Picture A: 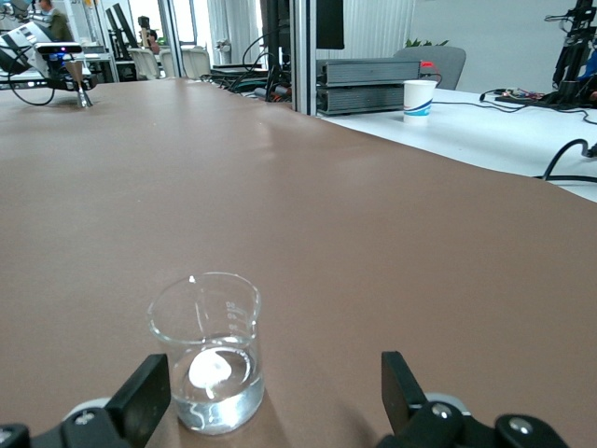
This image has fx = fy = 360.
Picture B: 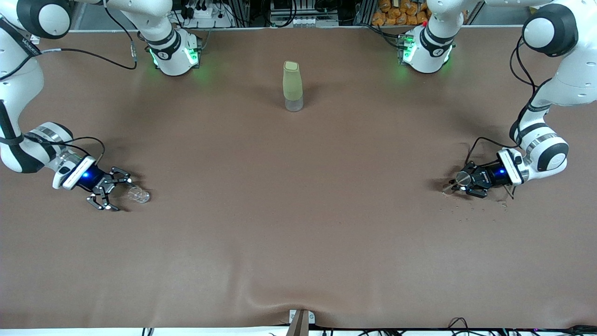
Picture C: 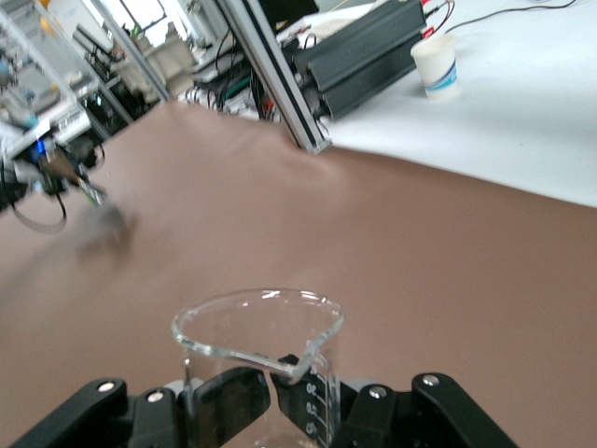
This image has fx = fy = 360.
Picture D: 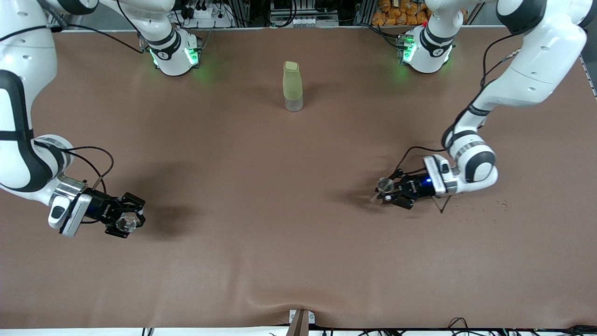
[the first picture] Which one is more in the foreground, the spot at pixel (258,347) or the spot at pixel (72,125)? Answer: spot at pixel (258,347)
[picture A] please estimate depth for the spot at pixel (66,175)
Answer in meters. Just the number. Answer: 0.489
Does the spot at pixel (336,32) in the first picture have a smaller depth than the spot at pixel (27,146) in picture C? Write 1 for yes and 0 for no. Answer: 0
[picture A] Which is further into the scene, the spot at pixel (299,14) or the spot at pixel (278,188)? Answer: spot at pixel (299,14)
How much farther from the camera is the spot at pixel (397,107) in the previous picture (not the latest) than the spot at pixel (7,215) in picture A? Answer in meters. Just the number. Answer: 0.279
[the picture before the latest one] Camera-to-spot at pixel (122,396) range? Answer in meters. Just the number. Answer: 0.103
